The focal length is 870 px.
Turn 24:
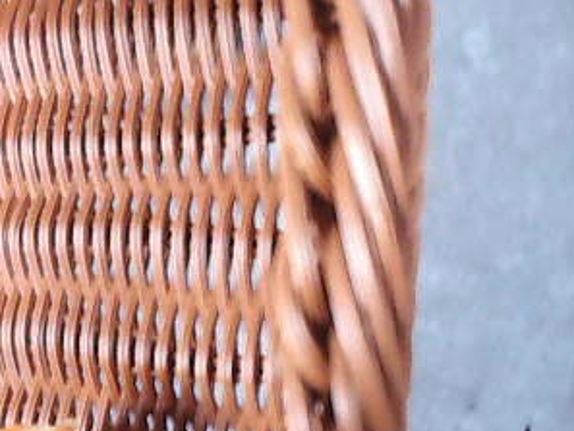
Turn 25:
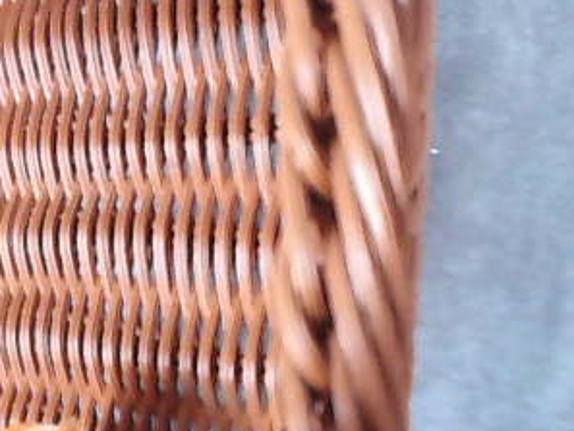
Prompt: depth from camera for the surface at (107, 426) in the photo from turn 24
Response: Approx. 7.6 inches

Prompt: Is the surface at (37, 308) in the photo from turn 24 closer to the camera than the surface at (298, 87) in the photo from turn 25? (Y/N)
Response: N

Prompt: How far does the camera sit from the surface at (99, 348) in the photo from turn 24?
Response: Approx. 7.7 inches

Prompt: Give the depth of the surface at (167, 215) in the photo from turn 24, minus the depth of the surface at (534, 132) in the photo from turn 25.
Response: -2.3 inches

